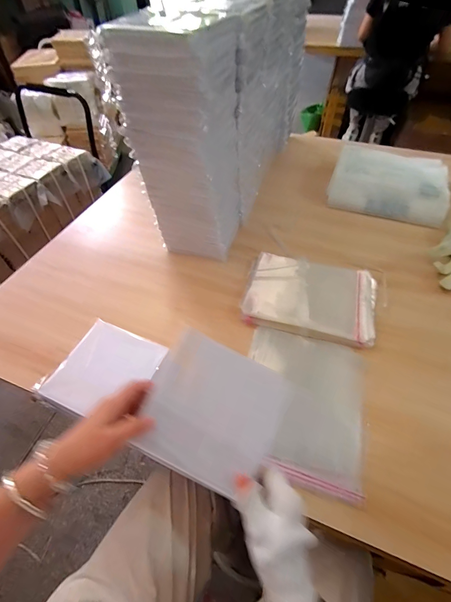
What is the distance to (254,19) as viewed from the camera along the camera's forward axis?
19.95 inches

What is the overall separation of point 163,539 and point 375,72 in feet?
7.540

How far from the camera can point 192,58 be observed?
40.7 cm

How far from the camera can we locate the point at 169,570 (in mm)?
441

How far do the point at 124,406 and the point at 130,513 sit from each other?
0.266 meters

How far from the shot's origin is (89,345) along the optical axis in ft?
1.680

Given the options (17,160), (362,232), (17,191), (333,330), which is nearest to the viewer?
(333,330)

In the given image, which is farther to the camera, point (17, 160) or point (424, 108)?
point (424, 108)

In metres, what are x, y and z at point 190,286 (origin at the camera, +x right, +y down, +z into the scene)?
(-0.080, -0.033, 0.682)

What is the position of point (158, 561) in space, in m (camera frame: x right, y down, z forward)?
(-0.098, 0.382, 0.442)

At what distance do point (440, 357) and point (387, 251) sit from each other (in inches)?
10.82

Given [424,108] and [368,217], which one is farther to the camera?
[424,108]

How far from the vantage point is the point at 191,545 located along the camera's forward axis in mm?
488

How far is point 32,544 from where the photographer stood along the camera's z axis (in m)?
1.010

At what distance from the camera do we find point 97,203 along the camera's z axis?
0.905 m

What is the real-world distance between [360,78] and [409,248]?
151.7 cm

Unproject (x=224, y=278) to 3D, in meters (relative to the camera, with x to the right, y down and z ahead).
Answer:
(-0.003, -0.051, 0.687)

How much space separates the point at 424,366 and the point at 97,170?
5.271 ft

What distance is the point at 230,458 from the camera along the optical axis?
387 millimetres

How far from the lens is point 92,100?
192.7cm

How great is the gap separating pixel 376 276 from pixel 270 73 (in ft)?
1.738

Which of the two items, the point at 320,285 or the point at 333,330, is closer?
the point at 333,330

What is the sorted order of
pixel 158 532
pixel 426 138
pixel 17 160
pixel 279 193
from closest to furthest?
pixel 158 532, pixel 279 193, pixel 17 160, pixel 426 138
